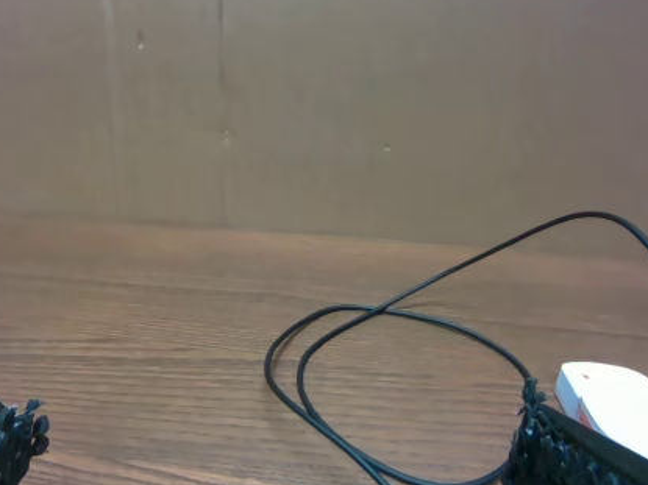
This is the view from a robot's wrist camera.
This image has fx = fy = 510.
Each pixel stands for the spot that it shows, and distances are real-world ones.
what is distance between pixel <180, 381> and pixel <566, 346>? 31.9cm
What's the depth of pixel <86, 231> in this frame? 61.8cm
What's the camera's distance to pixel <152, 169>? 62.0cm
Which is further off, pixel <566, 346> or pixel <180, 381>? Pixel <566, 346>
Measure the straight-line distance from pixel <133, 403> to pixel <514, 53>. 49.2cm
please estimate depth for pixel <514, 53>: 54.0cm
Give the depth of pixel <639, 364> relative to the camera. 43.0cm
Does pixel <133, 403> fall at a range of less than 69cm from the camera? Yes
